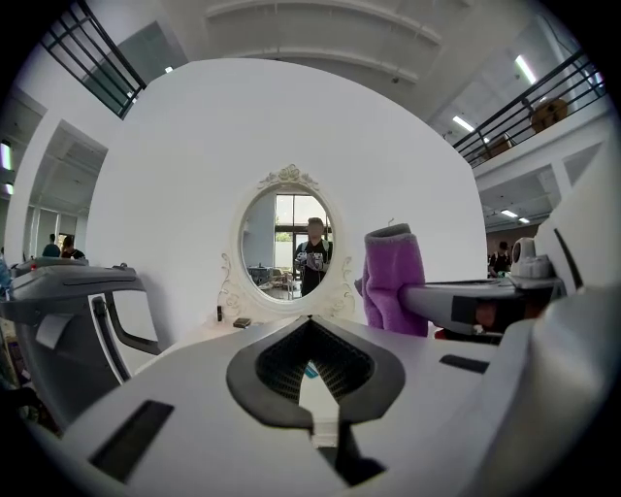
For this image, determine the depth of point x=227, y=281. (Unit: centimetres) 55.1 cm
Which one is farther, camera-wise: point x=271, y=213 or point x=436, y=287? Point x=271, y=213
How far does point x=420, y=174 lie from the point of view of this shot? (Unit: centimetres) 61.2 cm
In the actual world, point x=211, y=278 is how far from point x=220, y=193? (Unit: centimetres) 37.3 cm
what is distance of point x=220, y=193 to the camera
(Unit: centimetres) 57.3 cm
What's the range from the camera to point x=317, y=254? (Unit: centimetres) 59.0 cm
